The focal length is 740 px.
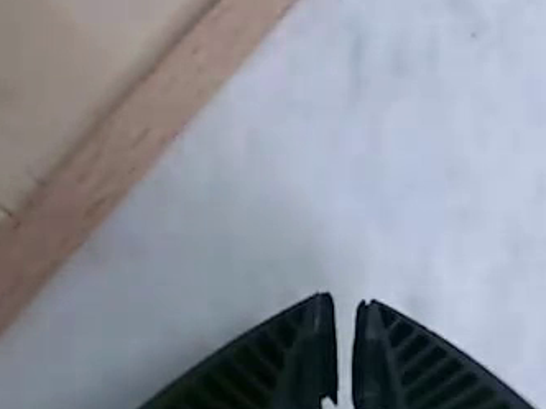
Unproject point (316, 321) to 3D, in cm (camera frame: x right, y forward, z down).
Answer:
(0.7, 11.8, 1.9)

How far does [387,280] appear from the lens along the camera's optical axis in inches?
5.51

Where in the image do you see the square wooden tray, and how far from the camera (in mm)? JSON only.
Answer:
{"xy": [137, 125], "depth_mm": 128}

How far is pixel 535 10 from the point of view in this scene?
0.466 ft

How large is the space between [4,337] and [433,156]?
3.25 inches

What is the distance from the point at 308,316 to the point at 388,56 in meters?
0.054

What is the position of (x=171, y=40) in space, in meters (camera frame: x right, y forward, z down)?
(-0.017, 0.133, -0.028)

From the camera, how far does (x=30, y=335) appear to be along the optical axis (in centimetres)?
13.6

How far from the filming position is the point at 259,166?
13.8 cm

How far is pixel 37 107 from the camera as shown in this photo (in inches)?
5.26

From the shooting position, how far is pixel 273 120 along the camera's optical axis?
0.454 feet

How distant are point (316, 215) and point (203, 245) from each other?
2.1cm

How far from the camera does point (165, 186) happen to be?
13.7 centimetres

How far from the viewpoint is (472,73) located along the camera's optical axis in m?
0.141
